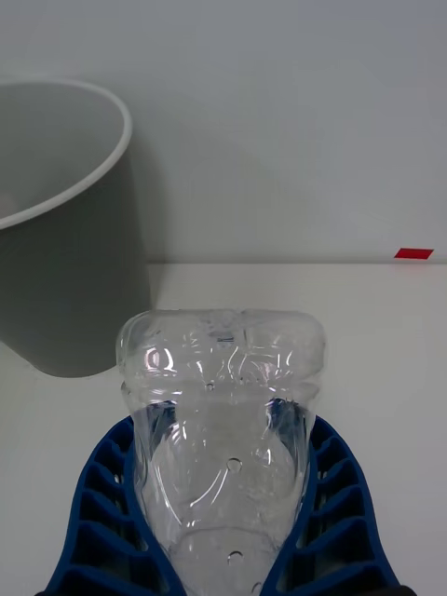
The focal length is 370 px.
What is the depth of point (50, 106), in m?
0.327
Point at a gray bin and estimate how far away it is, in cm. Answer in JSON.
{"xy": [65, 269], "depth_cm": 26.2}
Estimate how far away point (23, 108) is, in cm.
32.9
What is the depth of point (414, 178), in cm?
38.8
